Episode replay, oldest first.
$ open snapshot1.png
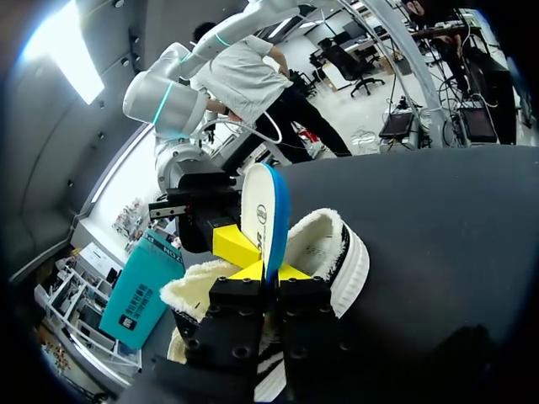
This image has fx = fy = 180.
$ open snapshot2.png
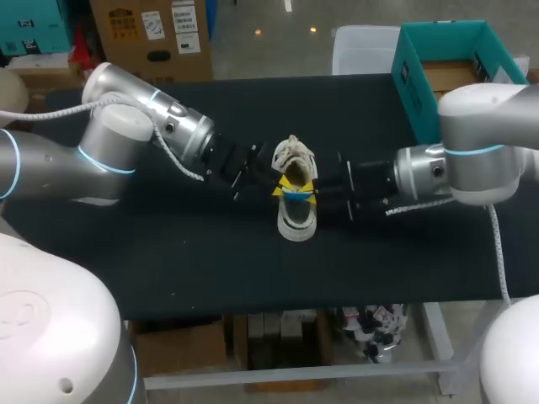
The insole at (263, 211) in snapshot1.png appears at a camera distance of 0.10 metres.
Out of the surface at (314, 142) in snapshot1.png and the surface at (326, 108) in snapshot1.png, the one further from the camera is the surface at (326, 108) in snapshot1.png.
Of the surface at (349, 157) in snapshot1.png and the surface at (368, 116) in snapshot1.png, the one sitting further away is the surface at (368, 116) in snapshot1.png.
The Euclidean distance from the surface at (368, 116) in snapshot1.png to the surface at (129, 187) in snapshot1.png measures 4.96 metres.
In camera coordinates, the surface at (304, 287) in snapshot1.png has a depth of 0.08 metres.
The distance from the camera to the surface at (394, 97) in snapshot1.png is 1.58 metres.
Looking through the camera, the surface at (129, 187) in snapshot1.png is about 3.33 metres away.
